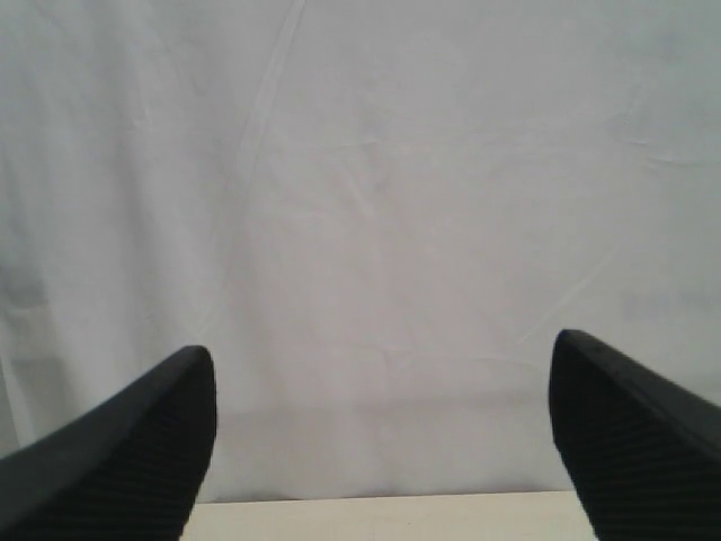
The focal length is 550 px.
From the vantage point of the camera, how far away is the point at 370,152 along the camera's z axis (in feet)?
2.359

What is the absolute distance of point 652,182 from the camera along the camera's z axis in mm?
658

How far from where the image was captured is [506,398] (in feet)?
2.305

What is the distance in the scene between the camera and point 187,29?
2.490ft

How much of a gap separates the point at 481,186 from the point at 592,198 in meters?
0.130

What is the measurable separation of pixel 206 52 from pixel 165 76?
0.220 ft

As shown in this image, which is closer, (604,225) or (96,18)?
(604,225)

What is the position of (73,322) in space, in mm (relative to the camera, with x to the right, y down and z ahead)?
(-402, 106, 788)

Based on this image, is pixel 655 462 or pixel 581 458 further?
pixel 581 458

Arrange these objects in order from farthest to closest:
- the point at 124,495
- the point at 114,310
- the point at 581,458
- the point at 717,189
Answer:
the point at 114,310
the point at 717,189
the point at 581,458
the point at 124,495

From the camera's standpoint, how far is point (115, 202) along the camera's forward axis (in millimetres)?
775

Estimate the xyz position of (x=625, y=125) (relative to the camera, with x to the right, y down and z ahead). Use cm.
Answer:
(31.4, -14.4, 66.0)

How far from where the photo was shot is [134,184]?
771 millimetres

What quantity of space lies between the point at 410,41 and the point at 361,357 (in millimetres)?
412

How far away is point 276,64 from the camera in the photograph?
0.737m

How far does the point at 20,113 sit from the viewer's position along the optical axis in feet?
2.616

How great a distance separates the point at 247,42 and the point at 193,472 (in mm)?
722

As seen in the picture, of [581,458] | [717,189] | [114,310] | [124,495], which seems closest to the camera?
[124,495]

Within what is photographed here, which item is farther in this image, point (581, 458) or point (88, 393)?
point (88, 393)

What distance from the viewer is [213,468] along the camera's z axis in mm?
777

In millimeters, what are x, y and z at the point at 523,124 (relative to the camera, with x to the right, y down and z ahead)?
(200, -151, 682)

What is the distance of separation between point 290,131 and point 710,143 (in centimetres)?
50.4

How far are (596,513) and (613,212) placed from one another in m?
0.631
